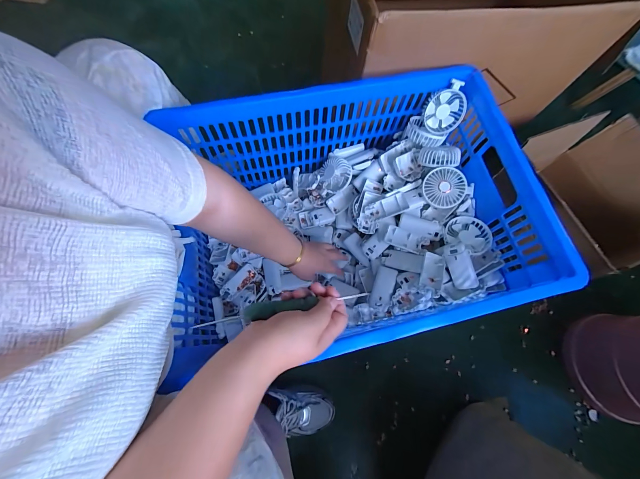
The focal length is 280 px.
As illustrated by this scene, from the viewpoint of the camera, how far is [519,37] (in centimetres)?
52.3

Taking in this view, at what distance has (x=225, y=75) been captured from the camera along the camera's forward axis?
1038mm

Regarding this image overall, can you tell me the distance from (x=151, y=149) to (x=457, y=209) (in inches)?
22.11

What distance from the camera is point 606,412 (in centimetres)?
65.2

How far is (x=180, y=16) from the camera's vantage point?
105.0 centimetres

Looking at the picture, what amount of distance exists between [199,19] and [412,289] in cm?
122.8

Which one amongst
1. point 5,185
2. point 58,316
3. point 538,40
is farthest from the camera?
point 538,40

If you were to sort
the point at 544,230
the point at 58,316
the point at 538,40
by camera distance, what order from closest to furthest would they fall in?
the point at 58,316 < the point at 544,230 < the point at 538,40

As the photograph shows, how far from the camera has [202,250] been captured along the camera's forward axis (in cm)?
62.8

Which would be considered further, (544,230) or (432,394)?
(432,394)

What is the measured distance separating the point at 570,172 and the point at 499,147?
437 millimetres

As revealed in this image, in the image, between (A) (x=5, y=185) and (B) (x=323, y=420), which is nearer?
(A) (x=5, y=185)

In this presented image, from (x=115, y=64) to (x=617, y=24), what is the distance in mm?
859

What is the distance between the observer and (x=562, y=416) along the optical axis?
2.184 ft

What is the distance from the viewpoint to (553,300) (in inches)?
29.71

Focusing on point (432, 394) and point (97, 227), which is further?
point (432, 394)

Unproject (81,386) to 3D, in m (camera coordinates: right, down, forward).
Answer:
(-0.178, 0.110, 0.207)

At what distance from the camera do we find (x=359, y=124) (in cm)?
62.7

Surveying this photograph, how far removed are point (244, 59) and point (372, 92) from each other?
2.430 feet

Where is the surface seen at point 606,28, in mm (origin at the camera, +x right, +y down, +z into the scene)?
(521, -383, 505)

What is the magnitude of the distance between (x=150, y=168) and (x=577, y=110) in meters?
1.280

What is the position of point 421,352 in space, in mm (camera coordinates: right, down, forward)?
(265, 298, 728)

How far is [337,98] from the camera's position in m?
0.543
